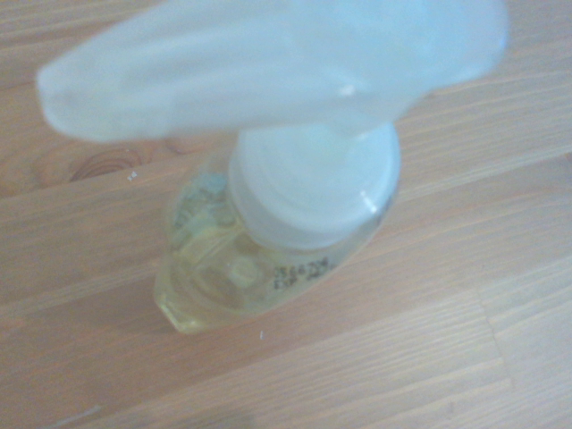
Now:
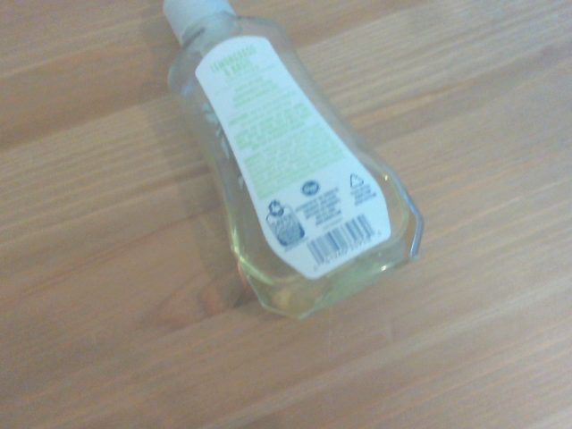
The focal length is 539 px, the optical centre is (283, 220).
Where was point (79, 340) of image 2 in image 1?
out of view
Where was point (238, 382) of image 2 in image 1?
[65, 255]
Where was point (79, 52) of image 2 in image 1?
out of view
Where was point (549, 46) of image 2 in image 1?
out of view
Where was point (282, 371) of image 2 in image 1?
[115, 249]
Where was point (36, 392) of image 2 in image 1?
out of view
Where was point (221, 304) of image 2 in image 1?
[57, 176]
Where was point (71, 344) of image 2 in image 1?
out of view
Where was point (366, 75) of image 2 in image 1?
out of view
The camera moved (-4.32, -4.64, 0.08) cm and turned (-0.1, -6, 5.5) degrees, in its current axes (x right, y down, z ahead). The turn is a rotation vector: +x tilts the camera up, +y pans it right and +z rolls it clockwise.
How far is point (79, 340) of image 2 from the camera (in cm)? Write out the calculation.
Match in image 1: out of view, so can't triangulate
Depth ≈ 22.3 cm
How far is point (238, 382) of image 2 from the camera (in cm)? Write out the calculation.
Match in image 1: (65, 255)
Lens distortion: small
With the camera's turn undone = (65, 255) rotated by (0.1, 6, -5.5) degrees = (132, 270)
Disparity in y = 270 - 382 = -112 px
Pixels from centre = 270 - 220 = 50 px
Depth = (focal length × move down - pixels from centre × move ahead) / disparity = (539 × (-4.64) - 50 × 0.08) / (-112) = (-2500.96 - 4) / (-112) = -2504.96 / (-112) = 22.4 cm
